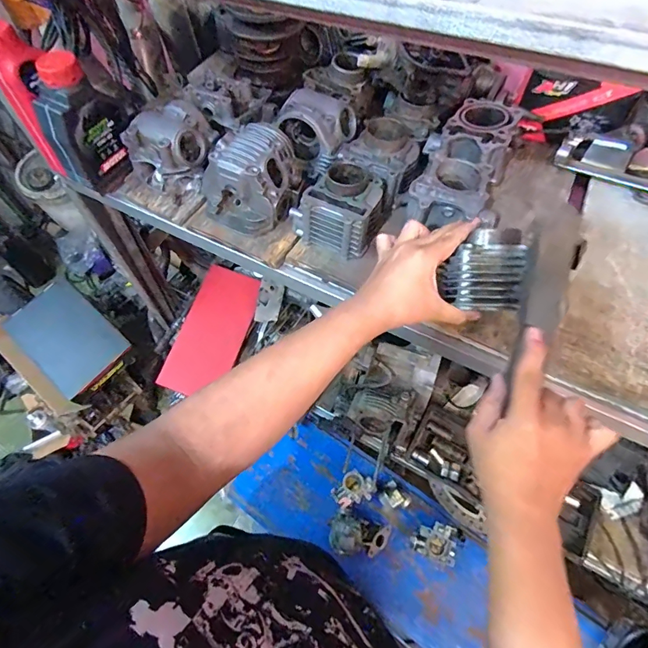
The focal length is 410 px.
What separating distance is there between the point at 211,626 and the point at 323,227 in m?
0.450

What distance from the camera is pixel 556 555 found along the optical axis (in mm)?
376

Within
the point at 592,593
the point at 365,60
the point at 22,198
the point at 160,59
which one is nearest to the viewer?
the point at 365,60

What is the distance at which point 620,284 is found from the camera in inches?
22.65

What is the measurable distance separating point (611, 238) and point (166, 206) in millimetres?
677

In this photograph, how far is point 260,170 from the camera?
0.544 m

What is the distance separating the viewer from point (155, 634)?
23.4 centimetres

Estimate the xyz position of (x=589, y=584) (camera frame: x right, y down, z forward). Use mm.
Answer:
(717, 704, 1232)

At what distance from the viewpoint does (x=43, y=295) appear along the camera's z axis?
1247 mm

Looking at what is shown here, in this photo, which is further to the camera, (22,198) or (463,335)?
(22,198)

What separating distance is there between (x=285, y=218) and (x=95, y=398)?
1.060 m

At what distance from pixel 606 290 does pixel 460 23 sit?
1.522ft

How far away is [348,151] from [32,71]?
1.459 feet

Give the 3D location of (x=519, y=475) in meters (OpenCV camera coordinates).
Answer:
(0.168, 0.130, 0.382)

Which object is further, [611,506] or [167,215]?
[611,506]

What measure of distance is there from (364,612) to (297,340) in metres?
0.265

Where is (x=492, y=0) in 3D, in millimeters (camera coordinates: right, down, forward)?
(92, -178, 223)

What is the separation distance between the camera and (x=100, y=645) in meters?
0.215

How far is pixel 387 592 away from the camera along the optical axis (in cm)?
90.2

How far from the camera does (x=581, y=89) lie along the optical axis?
26.15 inches

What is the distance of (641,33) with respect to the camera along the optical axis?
0.671 feet

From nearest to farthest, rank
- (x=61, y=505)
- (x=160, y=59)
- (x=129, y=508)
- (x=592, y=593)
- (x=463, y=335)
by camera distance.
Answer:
(x=61, y=505) → (x=129, y=508) → (x=463, y=335) → (x=160, y=59) → (x=592, y=593)

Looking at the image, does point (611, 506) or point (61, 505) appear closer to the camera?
point (61, 505)
